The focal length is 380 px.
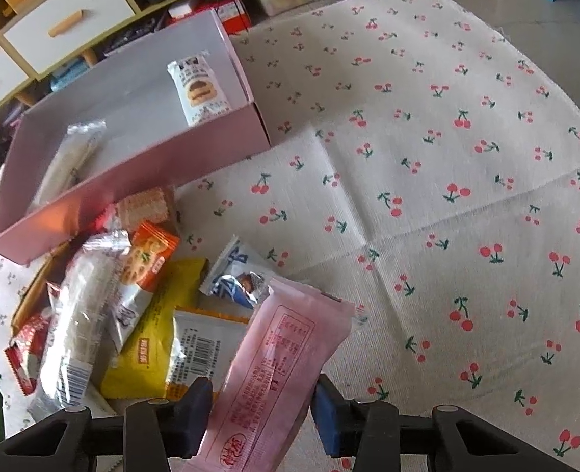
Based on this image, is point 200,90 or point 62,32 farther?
point 62,32

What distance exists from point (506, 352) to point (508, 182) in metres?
0.11

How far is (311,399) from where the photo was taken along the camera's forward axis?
4.45 inches

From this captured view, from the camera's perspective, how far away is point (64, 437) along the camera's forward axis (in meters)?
0.06

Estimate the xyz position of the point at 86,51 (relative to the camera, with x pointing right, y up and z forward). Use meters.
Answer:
(-0.596, 0.588, 0.945)

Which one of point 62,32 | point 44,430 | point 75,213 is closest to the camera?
point 44,430

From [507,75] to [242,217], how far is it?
0.24 m

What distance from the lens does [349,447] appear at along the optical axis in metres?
0.08

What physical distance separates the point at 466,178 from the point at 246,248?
14.4 centimetres

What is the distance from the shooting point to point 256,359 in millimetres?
117

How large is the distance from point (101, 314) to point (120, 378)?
0.129 feet

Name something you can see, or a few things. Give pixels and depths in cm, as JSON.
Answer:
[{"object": "pink snack pack", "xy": [271, 390], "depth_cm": 11.3}]

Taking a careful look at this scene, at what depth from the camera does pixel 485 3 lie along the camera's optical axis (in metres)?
0.87

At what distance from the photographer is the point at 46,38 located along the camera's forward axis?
32.91 inches

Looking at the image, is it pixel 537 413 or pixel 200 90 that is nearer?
pixel 537 413

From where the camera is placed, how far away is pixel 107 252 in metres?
0.22

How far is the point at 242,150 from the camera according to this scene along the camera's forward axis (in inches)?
10.64

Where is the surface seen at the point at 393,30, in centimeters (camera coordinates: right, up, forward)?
(9.9, 19.8, 31.7)
